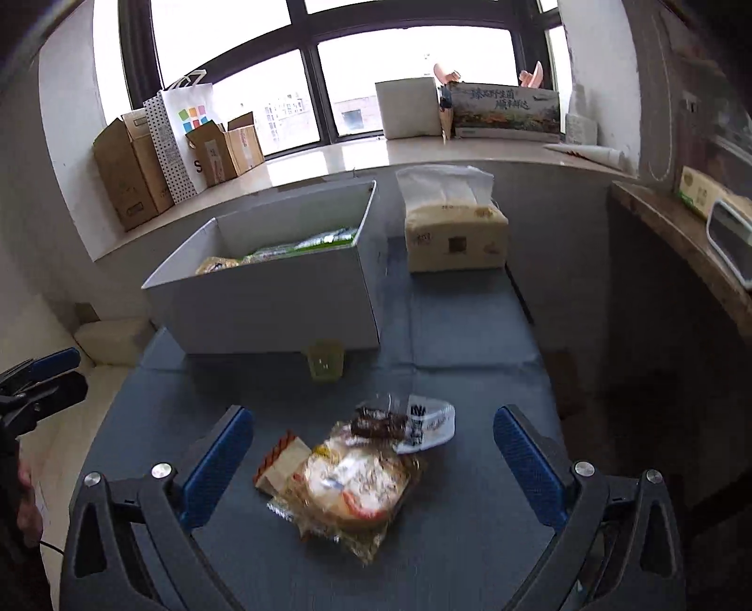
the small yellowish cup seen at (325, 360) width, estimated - 3.7 cm
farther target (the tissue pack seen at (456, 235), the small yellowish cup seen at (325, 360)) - the tissue pack
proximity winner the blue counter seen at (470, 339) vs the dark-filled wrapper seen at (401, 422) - the dark-filled wrapper
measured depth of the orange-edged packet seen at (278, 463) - 20.8 cm
